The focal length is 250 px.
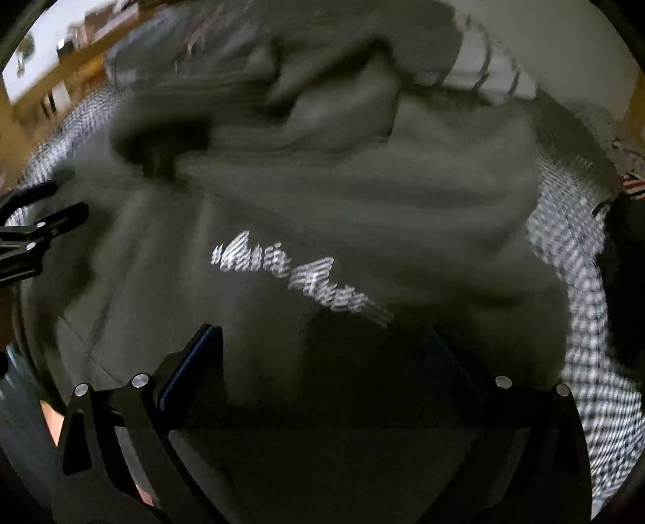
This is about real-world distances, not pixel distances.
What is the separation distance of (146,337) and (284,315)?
0.078 m

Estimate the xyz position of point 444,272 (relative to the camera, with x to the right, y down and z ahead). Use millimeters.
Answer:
(59, 5, 111)

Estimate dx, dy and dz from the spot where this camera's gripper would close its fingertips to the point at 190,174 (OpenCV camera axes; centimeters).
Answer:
(-8.3, -9.1, 0.1)

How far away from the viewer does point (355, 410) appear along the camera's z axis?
0.090 metres

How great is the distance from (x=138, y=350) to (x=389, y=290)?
135 millimetres

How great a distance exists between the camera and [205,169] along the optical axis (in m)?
0.129

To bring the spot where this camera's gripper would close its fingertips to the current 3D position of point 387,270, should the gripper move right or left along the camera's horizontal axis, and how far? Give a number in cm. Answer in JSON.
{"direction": "right", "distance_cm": 2.9}

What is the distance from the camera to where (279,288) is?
0.368 ft

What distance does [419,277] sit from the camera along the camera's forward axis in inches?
4.46

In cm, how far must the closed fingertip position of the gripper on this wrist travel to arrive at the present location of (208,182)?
10.8

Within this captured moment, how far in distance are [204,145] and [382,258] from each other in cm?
12.8

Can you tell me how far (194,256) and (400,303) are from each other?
0.106 metres

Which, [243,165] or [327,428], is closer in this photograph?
[327,428]

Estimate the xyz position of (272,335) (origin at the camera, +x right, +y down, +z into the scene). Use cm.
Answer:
(-2.3, 3.2, 10.5)

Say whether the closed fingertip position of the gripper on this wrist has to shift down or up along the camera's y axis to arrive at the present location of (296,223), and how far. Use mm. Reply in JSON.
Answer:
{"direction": "up", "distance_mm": 56}

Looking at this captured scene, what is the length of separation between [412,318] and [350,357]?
0.034 m

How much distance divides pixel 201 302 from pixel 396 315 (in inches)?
3.64

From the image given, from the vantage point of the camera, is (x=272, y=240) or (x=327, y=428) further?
(x=272, y=240)

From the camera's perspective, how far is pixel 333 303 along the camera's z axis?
4.37 inches

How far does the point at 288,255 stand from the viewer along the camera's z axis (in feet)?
0.384

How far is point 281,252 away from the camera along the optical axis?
0.117 metres

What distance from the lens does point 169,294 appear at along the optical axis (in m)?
0.111

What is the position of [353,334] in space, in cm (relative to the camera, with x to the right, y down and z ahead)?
(1.3, 3.1, 10.6)

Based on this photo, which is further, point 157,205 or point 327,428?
point 157,205

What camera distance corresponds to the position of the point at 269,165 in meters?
0.127
